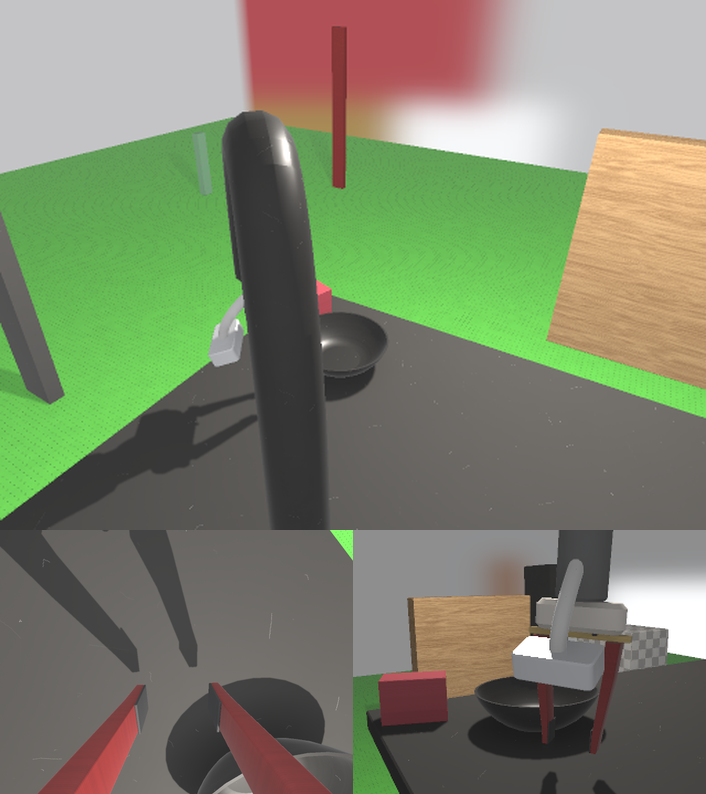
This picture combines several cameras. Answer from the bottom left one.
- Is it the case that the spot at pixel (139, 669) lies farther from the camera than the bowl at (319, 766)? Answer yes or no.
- No
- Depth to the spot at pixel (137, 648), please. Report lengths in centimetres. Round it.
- 10 centimetres from the camera.
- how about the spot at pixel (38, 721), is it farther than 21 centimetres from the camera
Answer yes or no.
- No
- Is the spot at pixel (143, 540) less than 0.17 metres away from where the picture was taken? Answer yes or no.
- Yes
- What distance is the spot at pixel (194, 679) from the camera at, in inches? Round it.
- Its depth is about 5 inches.
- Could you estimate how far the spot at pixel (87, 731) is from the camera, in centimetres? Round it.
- Estimated at 12 centimetres.
